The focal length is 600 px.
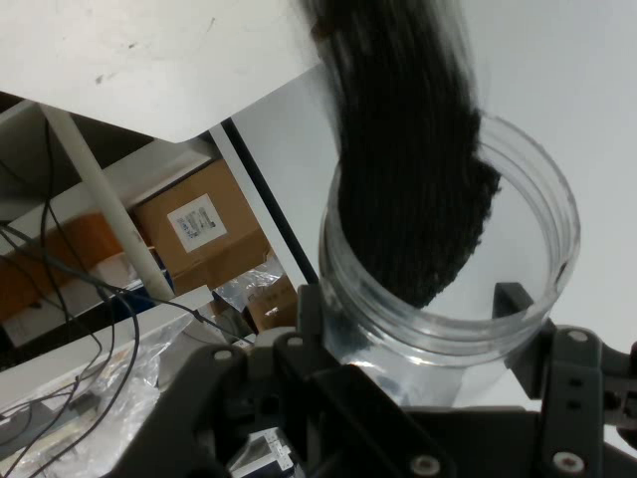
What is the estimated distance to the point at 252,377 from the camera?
13.7cm

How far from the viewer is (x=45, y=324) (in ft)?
3.83

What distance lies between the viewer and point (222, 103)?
2.275ft

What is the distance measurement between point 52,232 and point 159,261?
0.691ft

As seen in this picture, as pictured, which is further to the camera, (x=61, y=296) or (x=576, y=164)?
(x=61, y=296)

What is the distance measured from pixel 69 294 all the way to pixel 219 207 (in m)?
0.33

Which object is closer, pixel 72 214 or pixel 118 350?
pixel 118 350

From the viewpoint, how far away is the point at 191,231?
123.9 cm

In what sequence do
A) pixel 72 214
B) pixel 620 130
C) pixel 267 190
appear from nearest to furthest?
pixel 620 130
pixel 267 190
pixel 72 214

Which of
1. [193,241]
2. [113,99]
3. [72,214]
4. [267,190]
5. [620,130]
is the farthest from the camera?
[193,241]

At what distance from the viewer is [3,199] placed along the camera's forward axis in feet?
4.06

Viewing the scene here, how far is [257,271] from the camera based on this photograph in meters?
1.25

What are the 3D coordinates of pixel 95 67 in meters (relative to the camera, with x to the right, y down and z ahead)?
(-0.171, -0.131, 0.465)

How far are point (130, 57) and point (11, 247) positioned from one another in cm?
81.2

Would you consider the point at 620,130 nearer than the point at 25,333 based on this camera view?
Yes

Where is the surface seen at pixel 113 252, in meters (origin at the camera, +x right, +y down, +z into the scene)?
(-0.386, 0.027, 1.139)

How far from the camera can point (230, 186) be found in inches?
48.57

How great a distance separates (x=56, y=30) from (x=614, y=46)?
0.70 m

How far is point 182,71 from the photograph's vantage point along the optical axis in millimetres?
555

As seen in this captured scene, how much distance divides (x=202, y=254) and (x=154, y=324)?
1.087 feet

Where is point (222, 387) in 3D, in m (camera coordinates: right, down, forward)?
(-0.020, 0.031, 0.127)

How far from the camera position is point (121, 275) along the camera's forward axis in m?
1.14

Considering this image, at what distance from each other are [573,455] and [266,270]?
1195 millimetres
